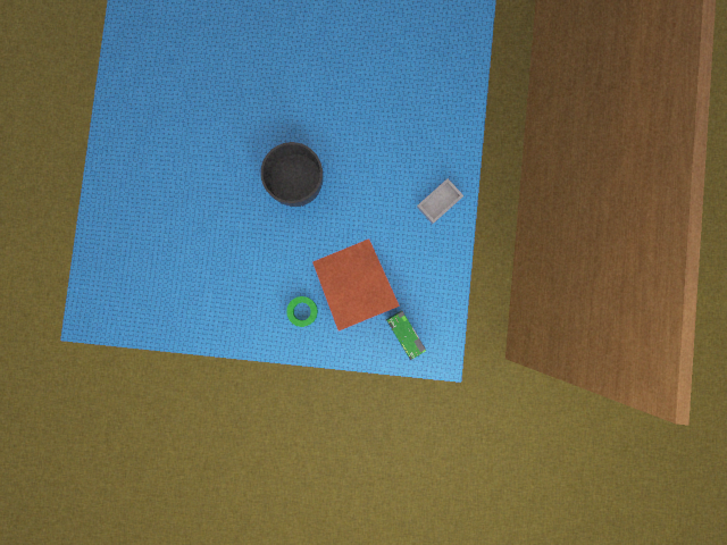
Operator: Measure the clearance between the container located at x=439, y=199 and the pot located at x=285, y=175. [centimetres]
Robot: 17.6 cm
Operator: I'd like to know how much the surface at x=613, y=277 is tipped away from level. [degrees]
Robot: 90 degrees
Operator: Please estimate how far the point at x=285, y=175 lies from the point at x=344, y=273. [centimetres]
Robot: 21.2 cm
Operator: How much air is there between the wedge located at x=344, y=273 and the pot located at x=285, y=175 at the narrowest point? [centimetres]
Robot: 10.1 cm
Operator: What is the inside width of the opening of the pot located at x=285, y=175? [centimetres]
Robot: 10.0 cm
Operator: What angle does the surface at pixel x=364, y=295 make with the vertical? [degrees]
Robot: 65 degrees
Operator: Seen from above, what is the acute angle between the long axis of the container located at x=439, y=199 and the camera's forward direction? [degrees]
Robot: 46 degrees
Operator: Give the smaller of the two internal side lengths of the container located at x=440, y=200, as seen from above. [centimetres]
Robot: 3.4 cm
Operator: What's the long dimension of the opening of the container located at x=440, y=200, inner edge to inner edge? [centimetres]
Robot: 6.5 cm
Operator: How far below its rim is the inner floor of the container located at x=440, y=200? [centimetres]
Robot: 1.1 cm
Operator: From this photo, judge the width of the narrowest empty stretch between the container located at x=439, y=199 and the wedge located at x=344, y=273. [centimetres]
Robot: 10.5 cm
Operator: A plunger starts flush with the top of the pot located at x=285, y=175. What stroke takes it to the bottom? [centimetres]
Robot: 5.0 cm
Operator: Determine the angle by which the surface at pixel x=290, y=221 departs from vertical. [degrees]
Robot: 90 degrees
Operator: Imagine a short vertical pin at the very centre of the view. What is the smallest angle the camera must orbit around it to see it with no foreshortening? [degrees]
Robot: 86 degrees
